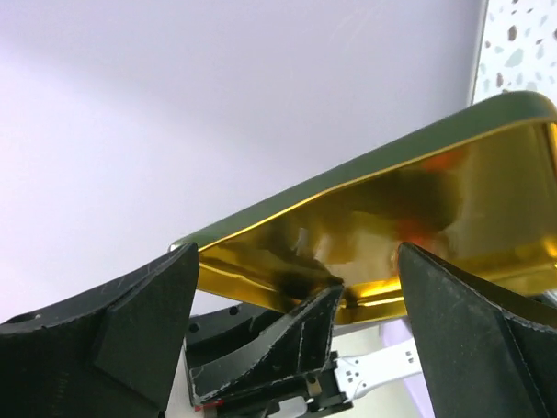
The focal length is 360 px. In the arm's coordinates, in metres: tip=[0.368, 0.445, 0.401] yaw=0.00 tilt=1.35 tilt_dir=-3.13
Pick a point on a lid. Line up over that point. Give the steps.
Lid: at (484, 187)
Spot straight below the gripper: (503, 206)
Gap right in the image ≈ -0.004 m
Gap up in the image ≈ 0.012 m
Image right, in the arm's axes = (cos(yaw), sin(yaw)) = (cos(0.00), sin(0.00)) = (1.000, 0.000)
Image up, in the arm's axes = (-sin(yaw), cos(yaw)) = (0.000, 1.000)
Move = gap right * image right + gap up * image up = -0.004 * (1.000, 0.000) + 0.012 * (0.000, 1.000) = (-0.004, 0.012) m
Goal = tip + move = (0.368, 0.445) + (-0.004, 0.012) = (0.364, 0.457) m
Distance to move = sqrt((-0.004)^2 + 0.012^2) = 0.013 m
Lined up already (within 0.02 m)? 0.013 < 0.02, so yes
